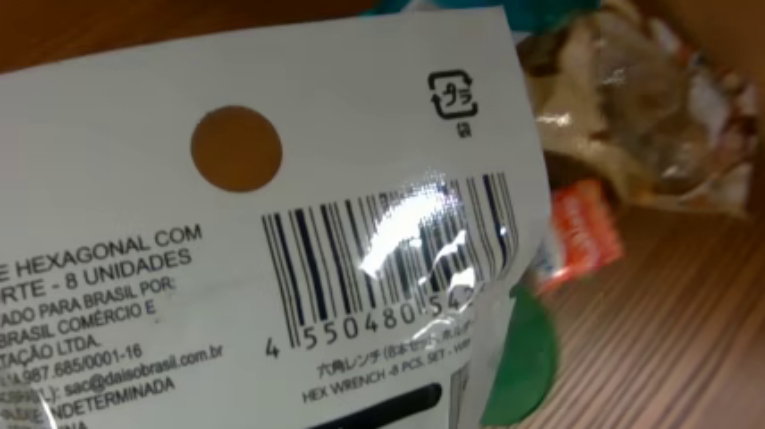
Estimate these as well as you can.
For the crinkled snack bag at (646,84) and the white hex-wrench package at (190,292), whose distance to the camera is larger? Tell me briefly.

The crinkled snack bag sits farther back.

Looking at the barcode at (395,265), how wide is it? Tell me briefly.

Looks like 0.5 inches.

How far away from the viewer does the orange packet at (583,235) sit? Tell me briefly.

Its depth is about 13.3 inches.

